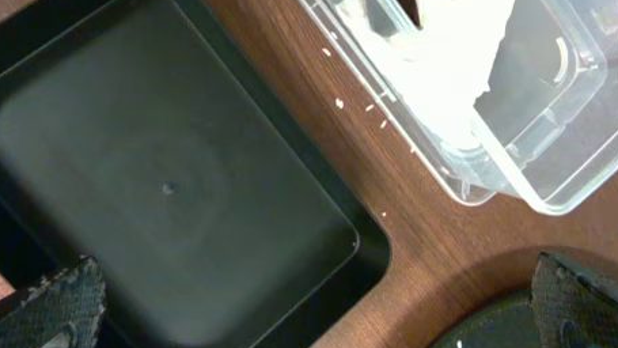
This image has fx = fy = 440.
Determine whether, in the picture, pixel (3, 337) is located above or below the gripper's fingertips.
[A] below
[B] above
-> [A] below
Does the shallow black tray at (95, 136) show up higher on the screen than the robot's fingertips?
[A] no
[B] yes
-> [B] yes
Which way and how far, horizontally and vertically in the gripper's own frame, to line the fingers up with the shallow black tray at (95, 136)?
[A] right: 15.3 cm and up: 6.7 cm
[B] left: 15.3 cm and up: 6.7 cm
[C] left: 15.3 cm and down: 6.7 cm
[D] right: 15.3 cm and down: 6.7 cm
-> [C] left: 15.3 cm and down: 6.7 cm
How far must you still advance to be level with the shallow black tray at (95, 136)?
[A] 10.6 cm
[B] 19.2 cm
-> [B] 19.2 cm
